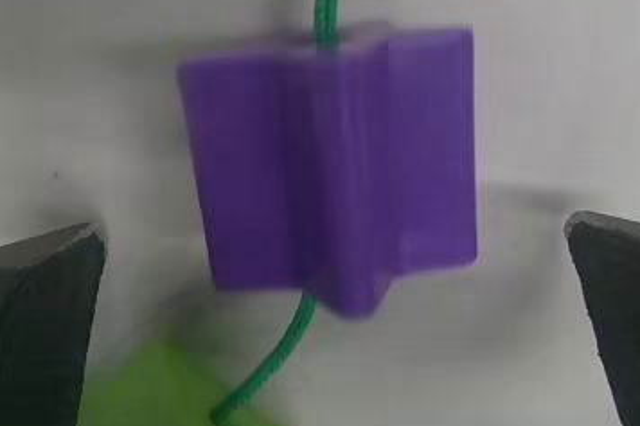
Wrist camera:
- Tell me how wide the purple block at x=335, y=157 is.
A) 2.4 cm B) 1.6 cm C) 3.5 cm D) 5.3 cm
- C
- Looking at this photo, what's the depth of the purple block at x=335, y=157?
A) 4.3 cm B) 7.8 cm C) 14.2 cm
- B
